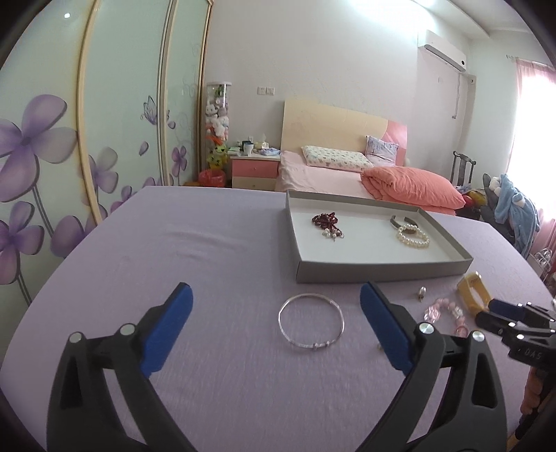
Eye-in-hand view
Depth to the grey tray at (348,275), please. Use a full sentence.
Relative to the camera, the grey tray at (348,275) sits at a depth of 24.0 cm.
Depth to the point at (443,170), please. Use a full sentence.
Relative to the camera, the point at (443,170) sits at a depth of 231.5 cm.
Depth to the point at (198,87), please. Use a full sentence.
Relative to the camera, the point at (198,87) sits at a depth of 173.1 cm.
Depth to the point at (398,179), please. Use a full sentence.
Relative to the camera, the point at (398,179) sits at a depth of 113.5 cm.
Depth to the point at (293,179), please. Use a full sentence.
Relative to the camera, the point at (293,179) sits at a depth of 146.8 cm.
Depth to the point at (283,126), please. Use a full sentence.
Relative to the camera, the point at (283,126) sits at a depth of 200.5 cm.
